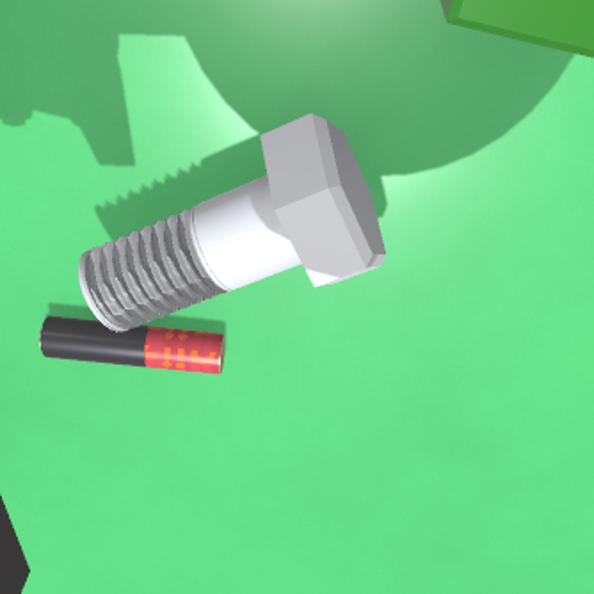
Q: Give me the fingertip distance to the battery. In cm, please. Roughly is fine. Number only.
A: 10
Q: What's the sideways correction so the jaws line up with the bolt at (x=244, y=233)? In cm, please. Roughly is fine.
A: left 2
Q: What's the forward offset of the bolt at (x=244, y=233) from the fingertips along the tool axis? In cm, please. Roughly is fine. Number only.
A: 7
